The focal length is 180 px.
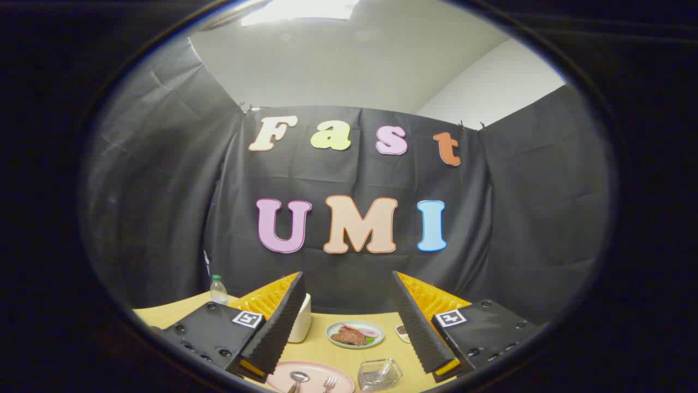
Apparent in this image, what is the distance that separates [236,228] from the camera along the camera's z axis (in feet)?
2.62

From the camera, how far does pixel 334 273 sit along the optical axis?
0.79 m

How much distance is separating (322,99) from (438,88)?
4.842 feet

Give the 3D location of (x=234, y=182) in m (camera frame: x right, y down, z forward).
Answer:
(-0.681, -0.142, 0.860)

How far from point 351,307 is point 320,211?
0.58 m

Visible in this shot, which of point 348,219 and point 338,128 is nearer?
point 348,219

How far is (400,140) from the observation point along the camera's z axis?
97.2 centimetres

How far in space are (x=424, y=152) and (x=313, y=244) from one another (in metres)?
0.85

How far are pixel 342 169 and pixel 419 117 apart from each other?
2.302 feet

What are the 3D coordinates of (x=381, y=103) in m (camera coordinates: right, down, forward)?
(0.376, -1.487, 1.953)

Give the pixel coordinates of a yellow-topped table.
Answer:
(322, 352)

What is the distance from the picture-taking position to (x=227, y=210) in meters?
0.82

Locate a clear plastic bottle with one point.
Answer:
[219, 289]

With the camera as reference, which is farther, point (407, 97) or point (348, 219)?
point (407, 97)

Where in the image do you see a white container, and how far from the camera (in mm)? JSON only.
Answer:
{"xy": [302, 325], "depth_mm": 412}

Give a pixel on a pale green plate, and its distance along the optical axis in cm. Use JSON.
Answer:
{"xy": [355, 334], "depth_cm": 44.3}

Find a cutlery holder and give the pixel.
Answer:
[380, 374]

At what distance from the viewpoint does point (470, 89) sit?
100.7 centimetres

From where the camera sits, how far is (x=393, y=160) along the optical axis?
36.78 inches

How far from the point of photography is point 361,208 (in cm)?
86.7

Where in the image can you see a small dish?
[403,331]

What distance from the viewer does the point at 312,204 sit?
0.86m

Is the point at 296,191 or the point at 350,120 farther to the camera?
the point at 350,120
